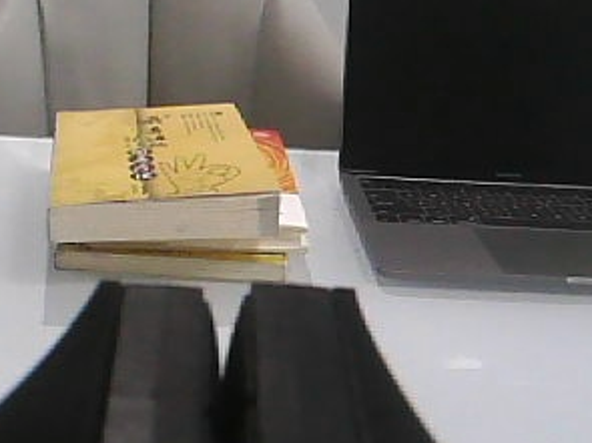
Point (x=195, y=69) sits one hundred twenty-one centimetres from the camera.
The camera sees point (x=55, y=65) at a depth of one hundred fifteen centimetres.
Point (x=231, y=267) lies at roughly sixty-five centimetres from the camera.
From the lens, point (x=392, y=211) is about seventy-seven centimetres away.
From the lens, point (x=318, y=147) is about one hundred thirteen centimetres away.
